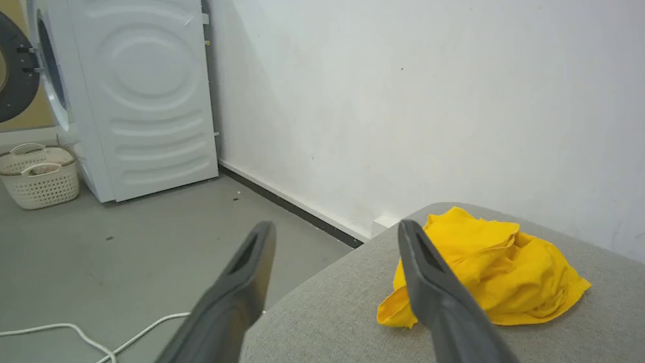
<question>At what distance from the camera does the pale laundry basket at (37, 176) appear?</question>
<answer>approximately 47.9 in</answer>
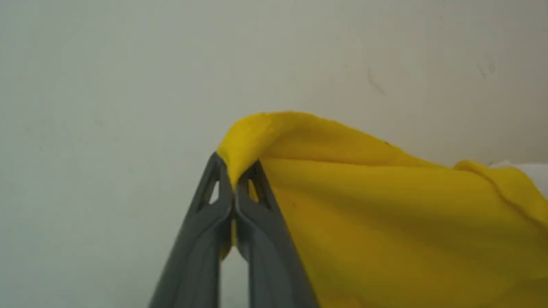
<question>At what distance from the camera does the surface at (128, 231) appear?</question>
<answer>approximately 15.9 in</answer>
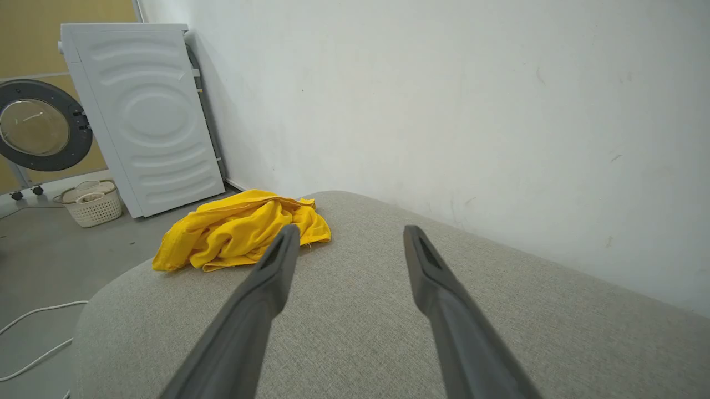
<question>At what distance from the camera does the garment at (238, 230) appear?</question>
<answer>approximately 13.6 in</answer>
